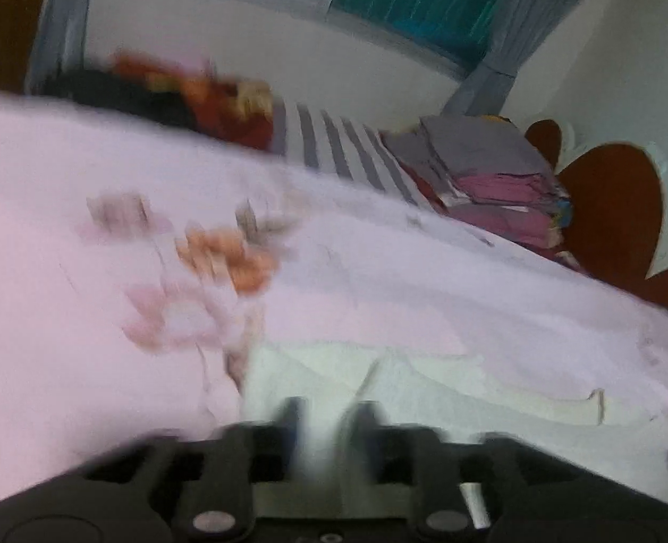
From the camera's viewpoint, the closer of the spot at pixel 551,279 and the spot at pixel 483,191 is the spot at pixel 551,279.
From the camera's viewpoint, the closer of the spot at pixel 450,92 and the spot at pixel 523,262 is the spot at pixel 523,262.
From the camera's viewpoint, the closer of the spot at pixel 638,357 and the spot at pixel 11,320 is the spot at pixel 11,320.
